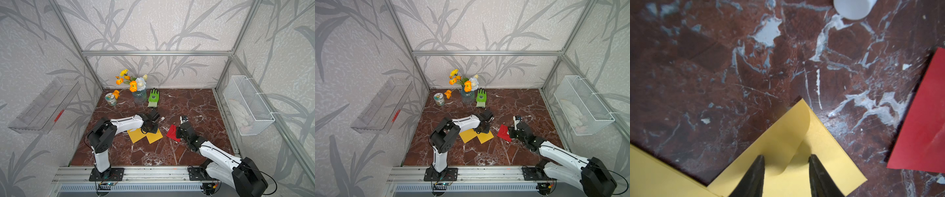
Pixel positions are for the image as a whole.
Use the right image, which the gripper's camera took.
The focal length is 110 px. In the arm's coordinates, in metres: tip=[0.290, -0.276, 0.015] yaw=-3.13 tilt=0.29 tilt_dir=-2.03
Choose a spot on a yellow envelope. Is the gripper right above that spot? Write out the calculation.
Yellow envelope: at (817, 144)
Going straight down, the gripper lands at: (786, 158)
Offset right in the picture ≈ 0.028 m
Offset up in the picture ≈ 0.010 m
Picture right, in the arm's axes = (cos(yaw), sin(yaw)) = (cos(-3.13), sin(-3.13)) = (-1.000, -0.012)
Picture up, in the arm's axes = (-sin(yaw), cos(yaw)) = (0.012, -1.000)
Move = offset right × picture right + offset up × picture up = 0.028 × (-1.000, -0.012) + 0.010 × (0.012, -1.000) = (-0.028, -0.010) m
New position = tip + move = (0.290, -0.276) + (-0.028, -0.010) = (0.262, -0.286) m
Length of the move = √((-0.028)² + (-0.010)²) = 0.030 m
Lined up (within 0.02 m)? 0.030 ≥ 0.02, so no
